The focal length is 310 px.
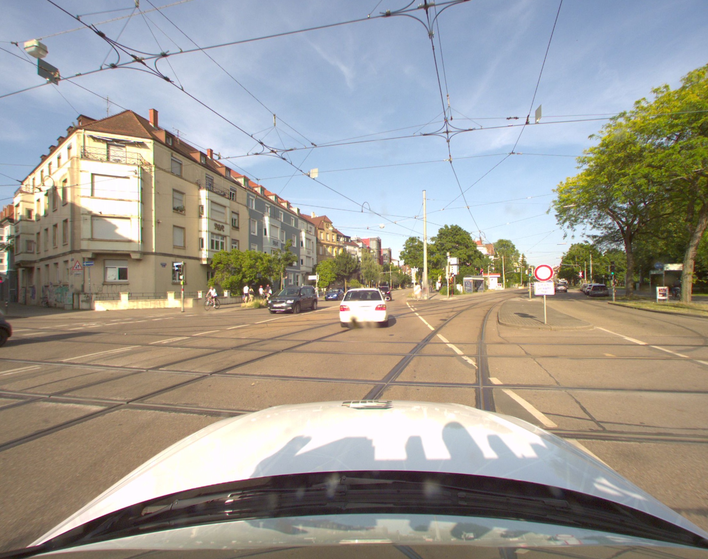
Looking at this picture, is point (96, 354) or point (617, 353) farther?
point (96, 354)

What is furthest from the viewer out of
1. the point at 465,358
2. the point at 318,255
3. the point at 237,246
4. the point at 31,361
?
the point at 318,255

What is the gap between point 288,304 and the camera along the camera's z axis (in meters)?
18.0

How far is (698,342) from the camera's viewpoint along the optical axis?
25.5 ft

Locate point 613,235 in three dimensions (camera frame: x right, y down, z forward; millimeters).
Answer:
(27340, -4586, 31577)

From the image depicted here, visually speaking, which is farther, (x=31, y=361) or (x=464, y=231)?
(x=464, y=231)

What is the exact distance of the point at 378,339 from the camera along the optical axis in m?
8.77

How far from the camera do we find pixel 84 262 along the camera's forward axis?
72.9ft

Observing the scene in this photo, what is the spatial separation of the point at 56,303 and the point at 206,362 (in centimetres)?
3121

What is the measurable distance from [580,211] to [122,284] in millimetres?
41862

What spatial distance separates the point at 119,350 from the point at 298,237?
161 ft

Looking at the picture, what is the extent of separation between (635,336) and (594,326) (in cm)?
248

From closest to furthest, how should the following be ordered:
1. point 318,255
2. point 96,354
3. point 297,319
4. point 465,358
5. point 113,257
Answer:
point 465,358 → point 96,354 → point 297,319 → point 113,257 → point 318,255

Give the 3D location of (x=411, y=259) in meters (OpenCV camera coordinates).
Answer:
(10.49, -3.46, 55.01)

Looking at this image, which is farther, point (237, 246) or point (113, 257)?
point (237, 246)

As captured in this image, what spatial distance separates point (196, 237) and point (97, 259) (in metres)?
8.31

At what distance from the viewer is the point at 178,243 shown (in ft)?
97.4

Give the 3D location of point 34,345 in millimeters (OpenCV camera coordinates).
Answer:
(-8978, 1839, 8900)

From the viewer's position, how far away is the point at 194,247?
31389 mm

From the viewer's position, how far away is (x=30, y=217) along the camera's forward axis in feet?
109

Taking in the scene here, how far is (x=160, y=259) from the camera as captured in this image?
27.5m

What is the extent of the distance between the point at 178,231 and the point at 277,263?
9.81m

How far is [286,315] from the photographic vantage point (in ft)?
59.3
